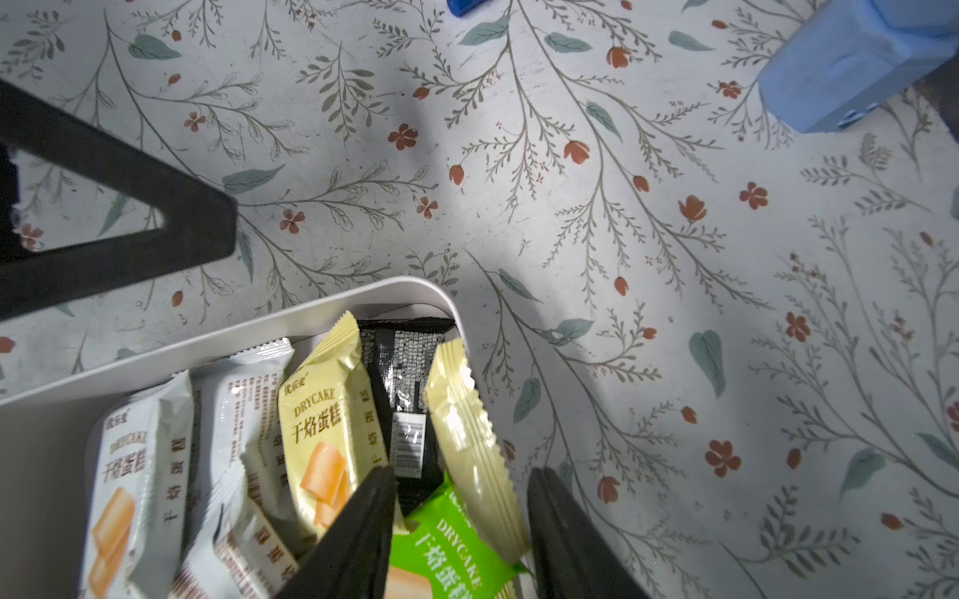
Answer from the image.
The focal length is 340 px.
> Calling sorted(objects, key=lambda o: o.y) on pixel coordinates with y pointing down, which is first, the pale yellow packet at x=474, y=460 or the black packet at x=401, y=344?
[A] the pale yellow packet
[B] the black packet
B
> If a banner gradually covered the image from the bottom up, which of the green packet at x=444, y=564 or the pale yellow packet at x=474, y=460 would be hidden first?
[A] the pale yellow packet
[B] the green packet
B
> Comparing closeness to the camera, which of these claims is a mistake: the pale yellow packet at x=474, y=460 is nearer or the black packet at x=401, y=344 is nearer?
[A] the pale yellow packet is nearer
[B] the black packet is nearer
B
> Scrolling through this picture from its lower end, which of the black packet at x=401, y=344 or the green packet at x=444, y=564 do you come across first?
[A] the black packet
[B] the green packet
B
